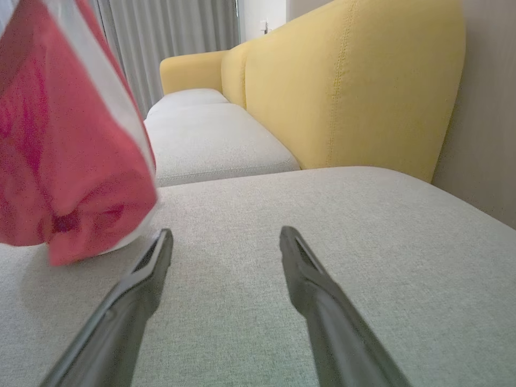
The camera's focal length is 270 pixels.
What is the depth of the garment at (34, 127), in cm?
20.5
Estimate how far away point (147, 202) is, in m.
0.245
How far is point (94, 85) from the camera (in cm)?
18.3
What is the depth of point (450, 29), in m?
0.495
